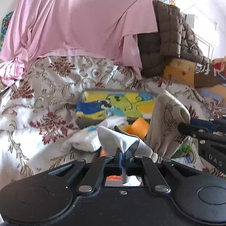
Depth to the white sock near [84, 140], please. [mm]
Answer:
265 mm.
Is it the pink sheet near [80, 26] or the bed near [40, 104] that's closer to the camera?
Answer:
The bed.
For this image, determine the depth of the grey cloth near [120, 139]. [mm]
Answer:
137 mm.
